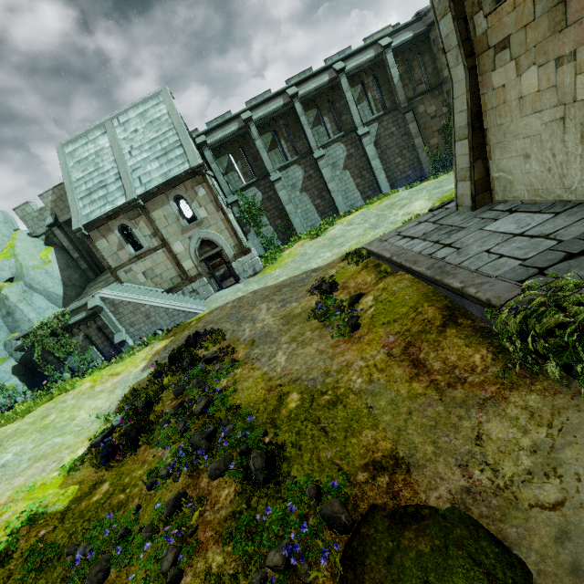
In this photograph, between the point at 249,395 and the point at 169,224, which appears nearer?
the point at 249,395

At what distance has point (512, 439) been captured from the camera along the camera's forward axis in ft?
12.7

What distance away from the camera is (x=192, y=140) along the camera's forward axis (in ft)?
70.2

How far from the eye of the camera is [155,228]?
18.4 meters

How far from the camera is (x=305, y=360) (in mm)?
7941

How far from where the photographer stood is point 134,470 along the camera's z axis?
23.4ft

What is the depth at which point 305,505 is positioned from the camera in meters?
4.37

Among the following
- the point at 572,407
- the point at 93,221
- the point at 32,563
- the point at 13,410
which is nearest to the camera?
the point at 572,407

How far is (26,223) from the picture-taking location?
72.0 ft

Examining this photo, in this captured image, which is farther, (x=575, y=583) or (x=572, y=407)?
(x=572, y=407)

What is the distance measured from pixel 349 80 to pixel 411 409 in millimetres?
24017

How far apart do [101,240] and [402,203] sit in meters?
18.7

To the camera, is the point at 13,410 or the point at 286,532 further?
the point at 13,410

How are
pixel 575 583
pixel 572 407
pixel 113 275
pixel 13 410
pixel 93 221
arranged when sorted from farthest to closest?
pixel 113 275 → pixel 93 221 → pixel 13 410 → pixel 572 407 → pixel 575 583

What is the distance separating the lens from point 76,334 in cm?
1750

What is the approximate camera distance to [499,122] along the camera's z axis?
744cm

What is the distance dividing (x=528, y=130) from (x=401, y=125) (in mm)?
18399

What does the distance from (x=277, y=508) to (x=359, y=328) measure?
4527 mm

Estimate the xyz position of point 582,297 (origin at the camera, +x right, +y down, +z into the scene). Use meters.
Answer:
(3.70, 0.06, 3.72)

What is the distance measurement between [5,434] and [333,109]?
26229 millimetres

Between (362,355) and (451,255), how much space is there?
3.10 metres

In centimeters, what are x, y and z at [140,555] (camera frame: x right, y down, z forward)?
(-255, 442, 491)

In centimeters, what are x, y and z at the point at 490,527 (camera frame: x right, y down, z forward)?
(222, 264, 326)
